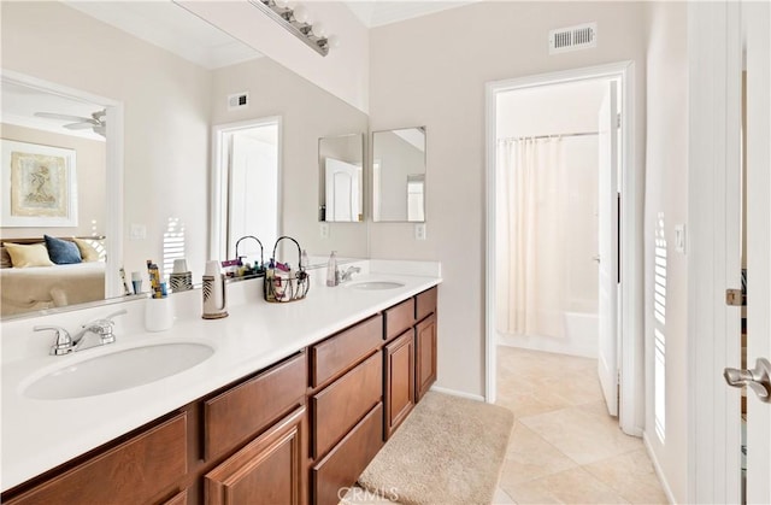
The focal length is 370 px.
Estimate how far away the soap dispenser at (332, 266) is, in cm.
226.0
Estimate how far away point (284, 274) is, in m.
1.70
